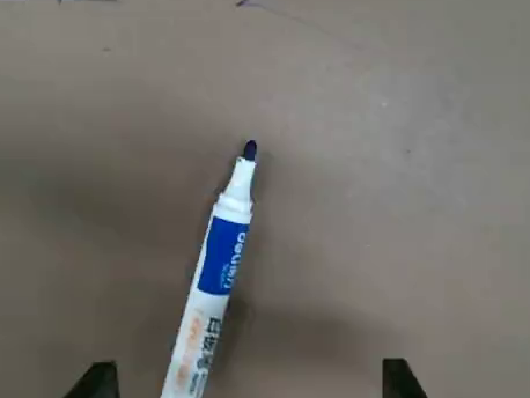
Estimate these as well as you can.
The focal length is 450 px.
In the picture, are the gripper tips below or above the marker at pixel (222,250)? The gripper tips appear below the marker at pixel (222,250) in the picture.
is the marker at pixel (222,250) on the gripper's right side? No
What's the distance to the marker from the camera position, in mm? 164 millimetres from the camera.
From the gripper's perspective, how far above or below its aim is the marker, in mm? 37 millimetres up in the wrist view.
